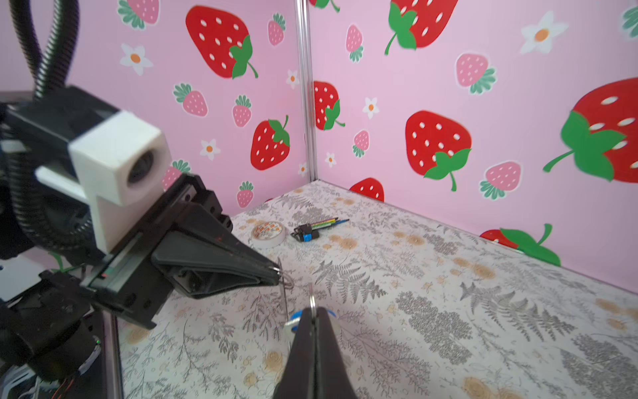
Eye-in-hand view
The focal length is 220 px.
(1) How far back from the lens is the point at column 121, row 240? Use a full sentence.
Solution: The point at column 121, row 240 has a depth from the camera of 148 millimeters.
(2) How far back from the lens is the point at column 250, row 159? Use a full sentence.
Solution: The point at column 250, row 159 has a depth from the camera of 805 millimeters.
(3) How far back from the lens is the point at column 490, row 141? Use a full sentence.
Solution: The point at column 490, row 141 has a depth from the camera of 521 millimeters.
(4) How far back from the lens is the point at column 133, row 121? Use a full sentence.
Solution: The point at column 133, row 121 has a depth from the camera of 107 millimeters.
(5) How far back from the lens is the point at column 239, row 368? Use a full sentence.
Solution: The point at column 239, row 368 has a depth from the camera of 337 millimeters.
